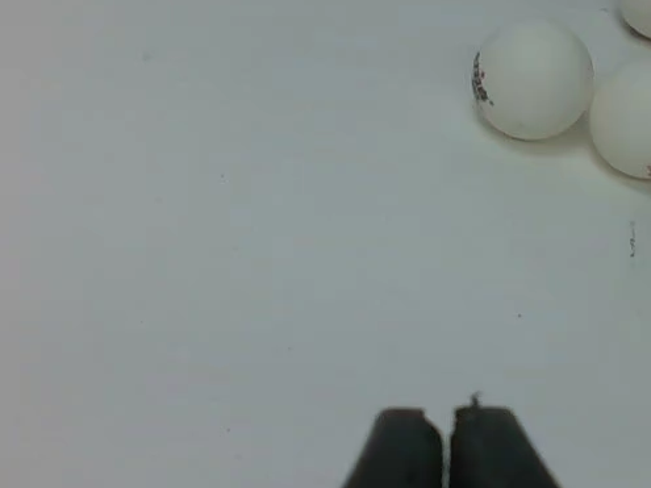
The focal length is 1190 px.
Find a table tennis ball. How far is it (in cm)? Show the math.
Location: (533, 70)
Edges: (477, 99), (590, 61)
Size in pixels = sqrt((590 - 477)^2 + (99 - 61)^2) = 119 px
Physical size ≈ 3.9 cm
Depth = focal length * physical size / size in pixels = 1190 * 3.9 / 119 = 39.0 cm
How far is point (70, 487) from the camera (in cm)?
27.1
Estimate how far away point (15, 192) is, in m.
0.33
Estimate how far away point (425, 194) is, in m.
0.37
